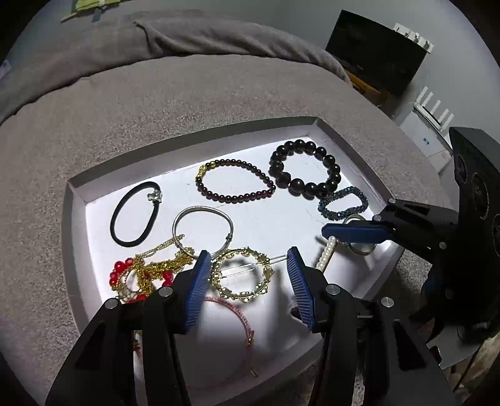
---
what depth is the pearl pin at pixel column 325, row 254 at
Its depth is about 0.147 m.
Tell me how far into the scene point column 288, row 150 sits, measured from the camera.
The camera is 0.207 m from point column 288, row 150.
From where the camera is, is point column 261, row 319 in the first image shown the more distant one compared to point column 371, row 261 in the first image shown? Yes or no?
No
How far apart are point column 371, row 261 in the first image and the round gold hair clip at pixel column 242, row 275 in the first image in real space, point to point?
Straight line: 0.135 m.
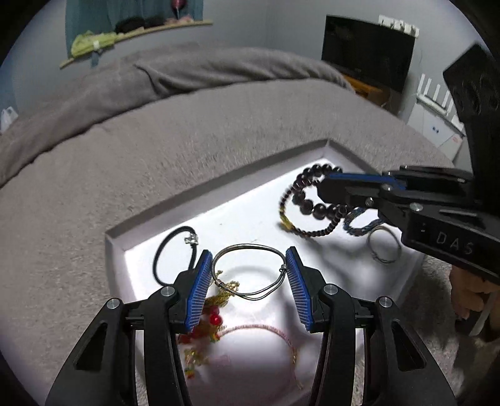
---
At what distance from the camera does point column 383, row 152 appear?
Depth: 0.287 m.
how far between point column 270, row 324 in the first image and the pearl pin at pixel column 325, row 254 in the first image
Somewhere around 0.070 m.
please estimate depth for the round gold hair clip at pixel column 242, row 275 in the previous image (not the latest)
Approximately 0.136 m.
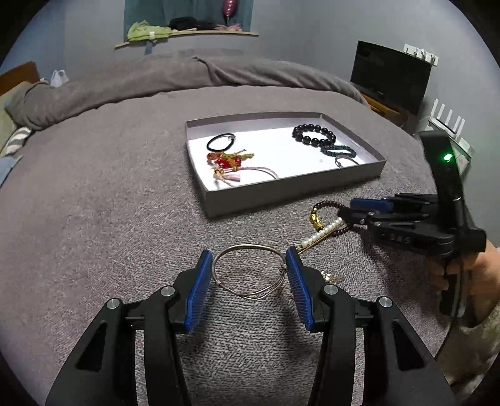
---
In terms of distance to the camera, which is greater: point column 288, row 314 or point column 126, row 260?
Point column 126, row 260 is farther.
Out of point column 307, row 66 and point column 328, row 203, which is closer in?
Point column 328, row 203 is closer.
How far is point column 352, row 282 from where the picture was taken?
Depth: 0.147 m.
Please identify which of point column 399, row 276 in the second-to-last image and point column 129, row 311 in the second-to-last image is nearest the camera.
Point column 129, row 311 in the second-to-last image, it seems.
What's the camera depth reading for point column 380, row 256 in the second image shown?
Roughly 0.163 m from the viewpoint.
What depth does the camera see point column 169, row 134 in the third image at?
About 0.332 m from the camera.
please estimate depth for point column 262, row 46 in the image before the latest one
Estimated at 1.761 m.
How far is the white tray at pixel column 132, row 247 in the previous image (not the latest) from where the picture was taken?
0.162 m, roughly.
